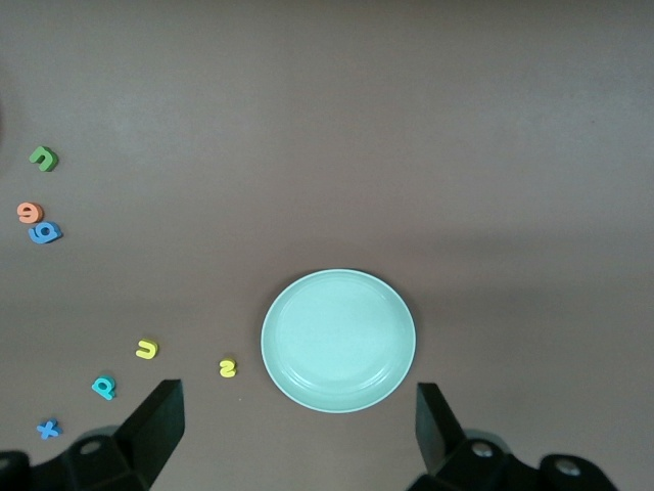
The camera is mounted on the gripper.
Verify: width of the blue plate > 400 millimeters? (Y/N) Answer: N
